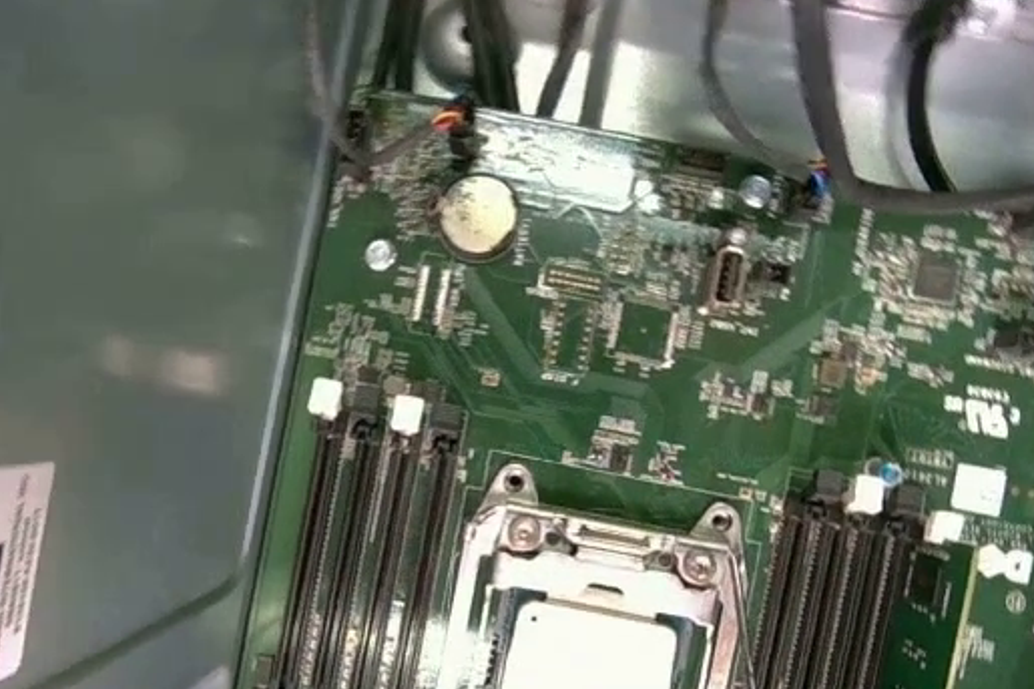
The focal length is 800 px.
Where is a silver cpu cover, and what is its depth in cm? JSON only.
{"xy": [583, 617], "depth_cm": 20.3}
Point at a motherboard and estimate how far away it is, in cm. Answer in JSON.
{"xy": [731, 463], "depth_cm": 21.1}
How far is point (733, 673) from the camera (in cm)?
21.0
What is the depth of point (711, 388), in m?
0.21
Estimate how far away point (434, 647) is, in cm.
21.0
